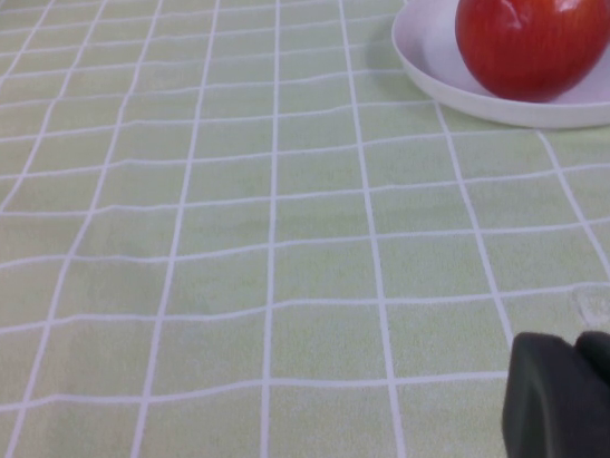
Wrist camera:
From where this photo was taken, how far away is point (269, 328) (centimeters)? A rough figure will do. about 28 centimeters
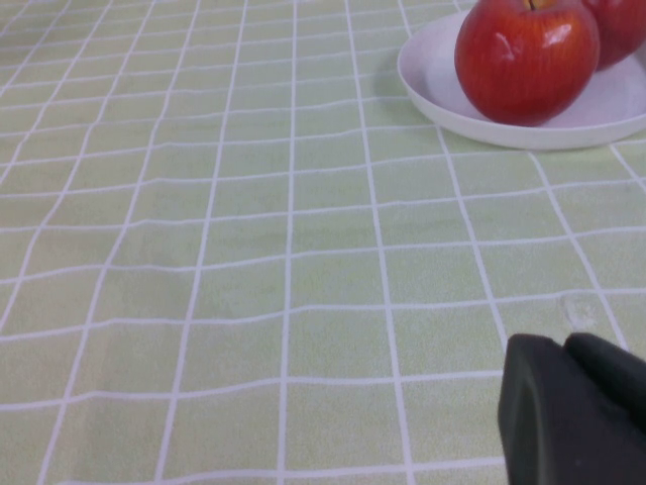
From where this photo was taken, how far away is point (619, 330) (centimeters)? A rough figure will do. about 26 centimeters
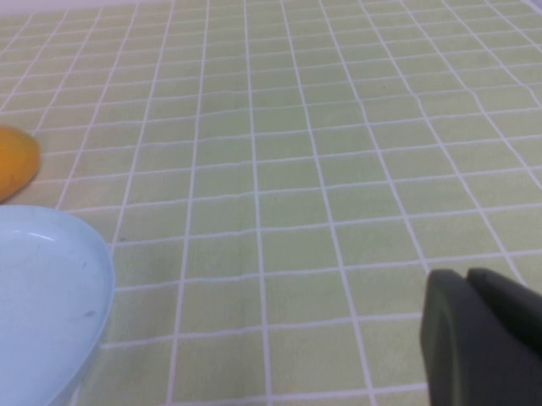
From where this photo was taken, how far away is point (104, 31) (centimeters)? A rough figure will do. about 65 centimeters
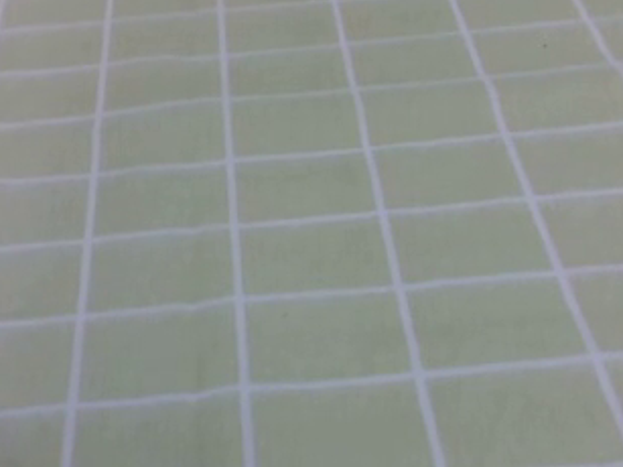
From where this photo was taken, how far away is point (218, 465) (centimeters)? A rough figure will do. about 33 centimeters
